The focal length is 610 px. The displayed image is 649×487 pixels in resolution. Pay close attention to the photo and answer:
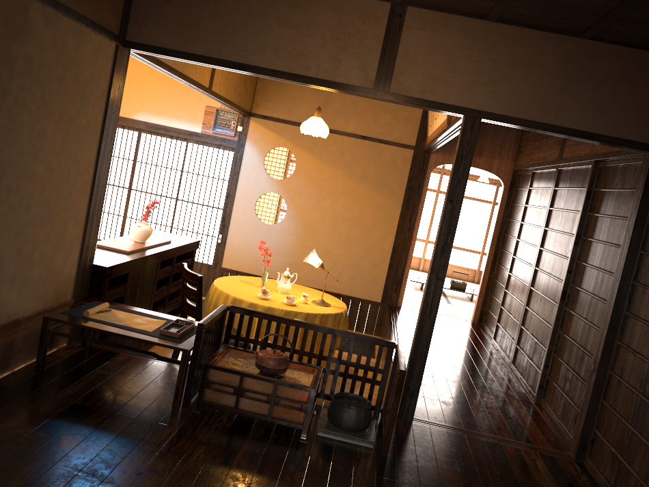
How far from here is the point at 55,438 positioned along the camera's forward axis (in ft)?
9.38

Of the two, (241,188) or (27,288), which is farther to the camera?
(241,188)

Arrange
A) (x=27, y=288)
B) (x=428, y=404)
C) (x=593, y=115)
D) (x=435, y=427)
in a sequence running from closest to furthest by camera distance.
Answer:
1. (x=27, y=288)
2. (x=593, y=115)
3. (x=435, y=427)
4. (x=428, y=404)

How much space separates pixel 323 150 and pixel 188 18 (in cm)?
397

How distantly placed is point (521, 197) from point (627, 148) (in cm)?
345

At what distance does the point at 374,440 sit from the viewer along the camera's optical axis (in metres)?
3.48

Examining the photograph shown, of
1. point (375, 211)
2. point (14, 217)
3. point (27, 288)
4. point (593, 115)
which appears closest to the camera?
point (14, 217)

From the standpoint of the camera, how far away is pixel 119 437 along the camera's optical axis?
2.99 metres

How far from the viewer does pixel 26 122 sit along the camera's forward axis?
10.2 ft

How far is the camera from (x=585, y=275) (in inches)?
180

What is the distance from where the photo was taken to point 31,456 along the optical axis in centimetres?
266

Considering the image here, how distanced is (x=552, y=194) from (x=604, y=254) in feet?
4.83

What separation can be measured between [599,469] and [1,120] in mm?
3840

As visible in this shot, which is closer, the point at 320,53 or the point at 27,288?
the point at 27,288

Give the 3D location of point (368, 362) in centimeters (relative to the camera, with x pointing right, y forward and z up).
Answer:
(29, 394, -77)

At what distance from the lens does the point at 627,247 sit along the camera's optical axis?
3769mm

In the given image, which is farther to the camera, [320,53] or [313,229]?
[313,229]

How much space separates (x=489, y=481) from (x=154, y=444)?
1808mm

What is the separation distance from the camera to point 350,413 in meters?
3.50

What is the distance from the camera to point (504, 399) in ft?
16.0

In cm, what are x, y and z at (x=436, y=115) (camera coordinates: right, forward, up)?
(107, 578, 123)

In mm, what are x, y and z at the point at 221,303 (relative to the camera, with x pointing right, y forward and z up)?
(-922, 5448, -535)

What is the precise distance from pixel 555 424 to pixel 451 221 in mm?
1858
